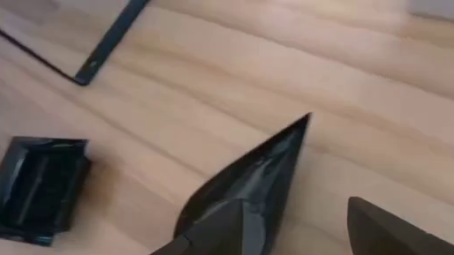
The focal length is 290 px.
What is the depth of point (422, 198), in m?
0.132
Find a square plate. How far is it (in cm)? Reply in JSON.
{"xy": [34, 187], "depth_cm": 17.8}
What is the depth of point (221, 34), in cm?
19.7
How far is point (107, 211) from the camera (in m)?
0.171
